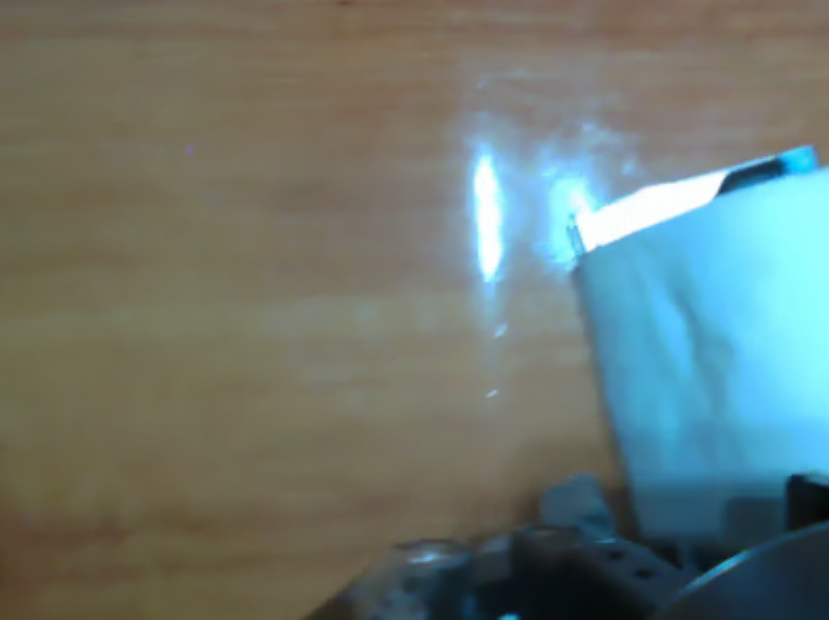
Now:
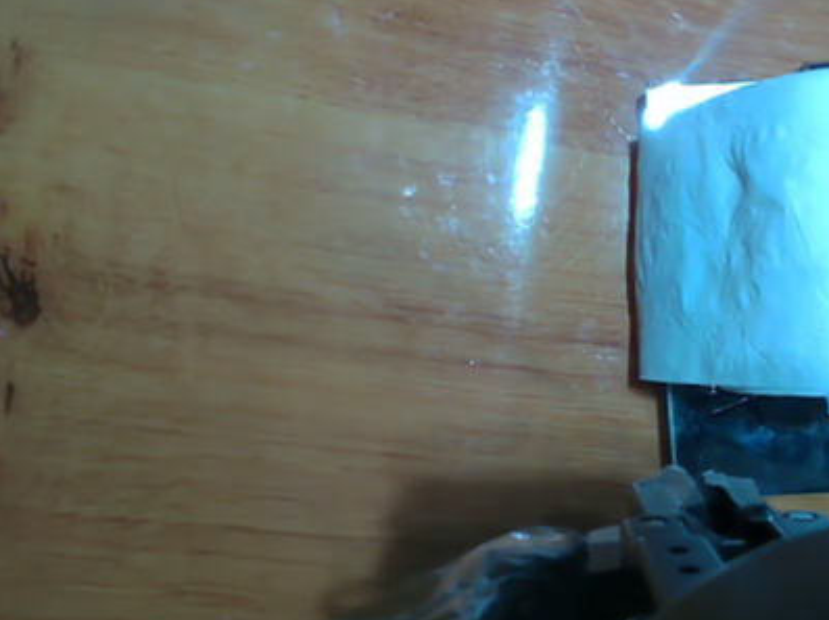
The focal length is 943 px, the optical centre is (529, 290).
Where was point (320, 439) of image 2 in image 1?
out of view
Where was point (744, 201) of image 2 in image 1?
[697, 339]
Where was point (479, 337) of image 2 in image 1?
[456, 516]
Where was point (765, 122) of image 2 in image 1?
[697, 254]
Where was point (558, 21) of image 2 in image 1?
[466, 161]
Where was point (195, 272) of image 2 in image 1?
[141, 510]
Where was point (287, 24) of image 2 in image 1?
[186, 226]
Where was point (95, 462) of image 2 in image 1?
out of view
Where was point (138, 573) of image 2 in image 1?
out of view
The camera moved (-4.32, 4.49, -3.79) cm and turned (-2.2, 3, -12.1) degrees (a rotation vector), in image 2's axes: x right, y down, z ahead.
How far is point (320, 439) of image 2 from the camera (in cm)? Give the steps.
Same point in image 1: out of view, so can't triangulate
Estimated depth ≈ 41.1 cm
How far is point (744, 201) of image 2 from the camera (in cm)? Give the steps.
Same point in image 1: (697, 339)
Lens distortion: small
Without the rotation = (697, 339) rotated by (2.2, -3, 12.1) degrees = (637, 331)
Shift in y = 331 - 201 = 130 px
Pixels from centre = 331 - 290 = 41 px
Depth = (focal length × move down - pixels from centre × move ahead) / shift = (943 × 4.49 - 41 × (-3.79)) / 130 = (4234.07 - (-155.39)) / 130 = 4389.46 / 130 = 33.8 cm
